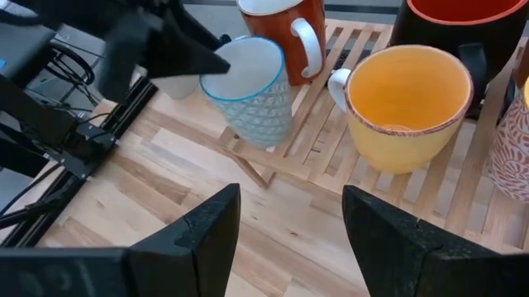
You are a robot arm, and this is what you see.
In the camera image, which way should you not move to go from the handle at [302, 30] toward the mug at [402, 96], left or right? left
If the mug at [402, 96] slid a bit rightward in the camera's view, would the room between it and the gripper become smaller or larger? larger
